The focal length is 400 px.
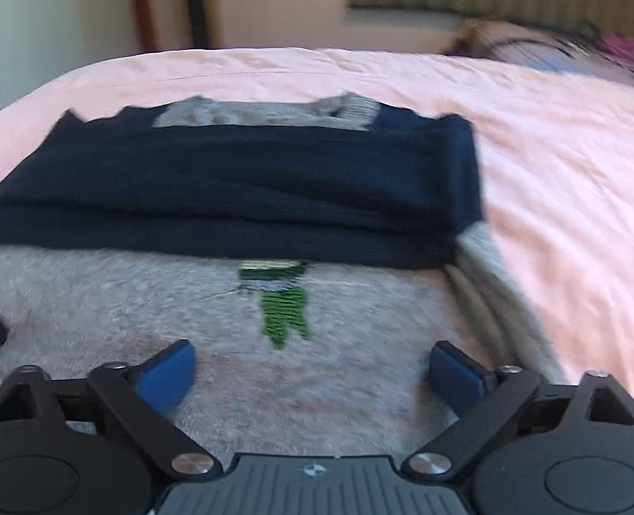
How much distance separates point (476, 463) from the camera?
0.061 m

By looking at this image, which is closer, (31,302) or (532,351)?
(532,351)

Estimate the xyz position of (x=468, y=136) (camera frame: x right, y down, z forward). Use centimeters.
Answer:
(11.2, -8.9, 27.6)

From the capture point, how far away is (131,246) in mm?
204

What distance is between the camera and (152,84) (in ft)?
1.540

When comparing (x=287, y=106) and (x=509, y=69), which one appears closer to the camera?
(x=287, y=106)

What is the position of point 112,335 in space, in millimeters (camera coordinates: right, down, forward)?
(-90, 34, 160)

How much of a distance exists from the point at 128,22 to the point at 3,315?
55.15 inches

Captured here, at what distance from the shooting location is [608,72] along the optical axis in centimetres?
68.9

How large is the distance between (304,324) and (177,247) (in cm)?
8.2

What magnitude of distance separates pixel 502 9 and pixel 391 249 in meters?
1.226

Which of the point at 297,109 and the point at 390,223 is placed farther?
the point at 297,109

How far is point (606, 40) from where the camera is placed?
0.910 meters

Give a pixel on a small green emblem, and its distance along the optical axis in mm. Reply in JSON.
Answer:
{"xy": [283, 311], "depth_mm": 170}

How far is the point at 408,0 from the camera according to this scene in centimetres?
103.5

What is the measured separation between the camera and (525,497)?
1.81 inches

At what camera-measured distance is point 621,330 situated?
14.4cm

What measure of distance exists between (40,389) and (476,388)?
0.109 meters
